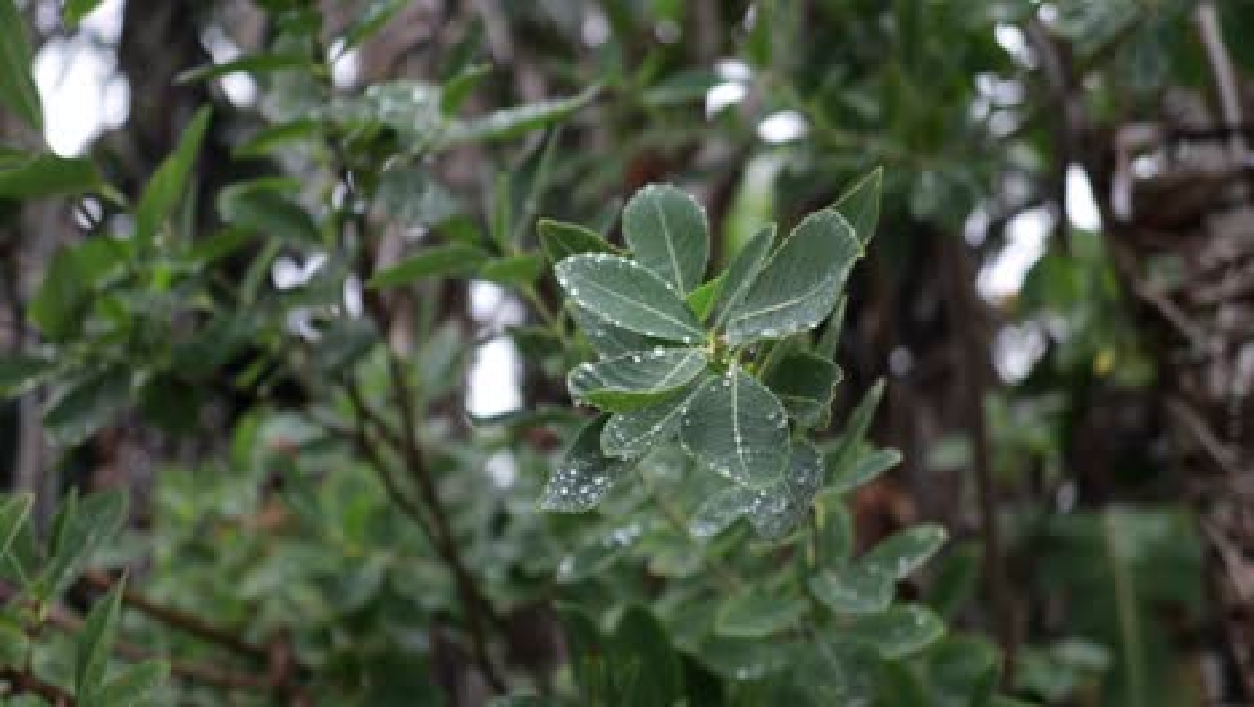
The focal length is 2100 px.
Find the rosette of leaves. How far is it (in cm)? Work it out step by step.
Pixel: (708, 352)
Endpoints: (692, 528), (762, 228)
Size in the image = sqrt((762 - 692)^2 + (528 - 228)^2) = 308 px
Physical size: about 10.6 cm
Distance from the camera = focal length * physical size / size in the image = 2100 * 10.6 / 308 = 72.3 cm
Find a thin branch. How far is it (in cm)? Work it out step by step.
Pixel: (178, 617)
Endpoints: (84, 574), (263, 657)
Size in the image = sqrt((263 - 84)^2 + (657 - 574)^2) = 197 px
Physical size: about 10.2 cm
Distance from the camera = focal length * physical size / size in the image = 2100 * 10.2 / 197 = 108.7 cm
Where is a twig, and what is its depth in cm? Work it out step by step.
Pixel: (979, 443)
Endpoints: (952, 239), (1006, 684)
Size in the image = sqrt((1006 - 952)^2 + (684 - 239)^2) = 448 px
Physical size: about 27.1 cm
Distance from the camera = focal length * physical size / size in the image = 2100 * 27.1 / 448 = 127.0 cm
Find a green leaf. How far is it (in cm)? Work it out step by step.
Pixel: (515, 119)
Endpoints: (440, 143), (598, 92)
Size in the image = sqrt((598 - 440)^2 + (143 - 92)^2) = 166 px
Physical size: about 7.1 cm
Distance from the camera = focal length * physical size / size in the image = 2100 * 7.1 / 166 = 89.8 cm
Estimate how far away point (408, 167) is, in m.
0.92
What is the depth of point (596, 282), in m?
0.72
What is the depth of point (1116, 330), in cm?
130.6
